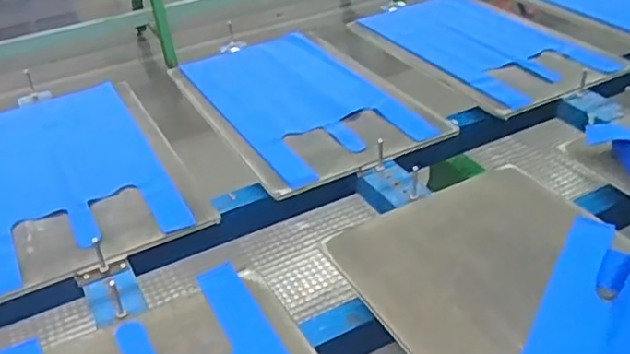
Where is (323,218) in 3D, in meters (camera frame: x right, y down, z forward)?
(0.030, 0.149, 2.259)

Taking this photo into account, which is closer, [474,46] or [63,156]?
[63,156]

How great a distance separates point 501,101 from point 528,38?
304mm

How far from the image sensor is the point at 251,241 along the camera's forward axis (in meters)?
2.28

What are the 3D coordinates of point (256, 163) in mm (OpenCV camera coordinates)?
(-106, -24, 1128)

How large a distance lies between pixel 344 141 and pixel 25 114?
27.79 inches

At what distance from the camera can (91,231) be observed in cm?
99.8

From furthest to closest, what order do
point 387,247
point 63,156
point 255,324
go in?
point 63,156, point 387,247, point 255,324

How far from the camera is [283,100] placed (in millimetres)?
1320

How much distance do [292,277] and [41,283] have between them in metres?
1.30

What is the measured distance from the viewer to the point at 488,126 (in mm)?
1323

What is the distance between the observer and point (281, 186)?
108.1cm

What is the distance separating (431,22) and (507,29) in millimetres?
197

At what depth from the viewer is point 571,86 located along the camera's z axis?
1.32 meters

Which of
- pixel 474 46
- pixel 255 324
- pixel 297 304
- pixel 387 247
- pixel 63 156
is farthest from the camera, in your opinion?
pixel 297 304

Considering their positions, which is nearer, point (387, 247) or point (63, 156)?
point (387, 247)

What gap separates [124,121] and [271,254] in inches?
42.35

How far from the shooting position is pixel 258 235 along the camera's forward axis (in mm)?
2305

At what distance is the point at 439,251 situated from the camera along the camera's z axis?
91.7 cm

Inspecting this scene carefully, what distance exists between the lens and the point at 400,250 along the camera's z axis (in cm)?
92.6

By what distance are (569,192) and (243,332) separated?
6.586 ft

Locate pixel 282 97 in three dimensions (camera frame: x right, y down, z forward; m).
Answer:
(-0.069, -0.171, 1.328)

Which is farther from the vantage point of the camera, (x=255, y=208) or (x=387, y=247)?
(x=255, y=208)
